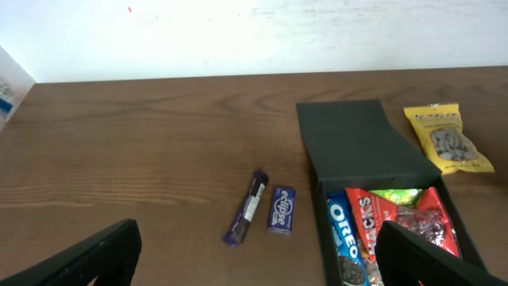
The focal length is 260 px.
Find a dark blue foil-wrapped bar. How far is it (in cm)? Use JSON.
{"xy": [233, 238], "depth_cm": 42.4}
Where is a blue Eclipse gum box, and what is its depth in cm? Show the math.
Pixel: (284, 194)
Endpoints: (279, 233), (285, 186)
Span in the image = √((285 − 279)² + (233 − 186)²) = 47 px
Physical span ≈ 8.2 cm
Depth = focal length × physical span / span in the image = 260 × 8.2 / 47 = 45.4 cm
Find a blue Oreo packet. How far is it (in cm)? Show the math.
Pixel: (341, 218)
Endpoints: (335, 242), (356, 237)
Span in the image = √((356 − 335)² + (242 − 237)²) = 22 px
Physical span ≈ 3.2 cm
Depth = focal length × physical span / span in the image = 260 × 3.2 / 22 = 37.8 cm
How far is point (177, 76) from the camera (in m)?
0.710
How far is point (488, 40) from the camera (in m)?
0.648
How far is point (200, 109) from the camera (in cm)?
61.9
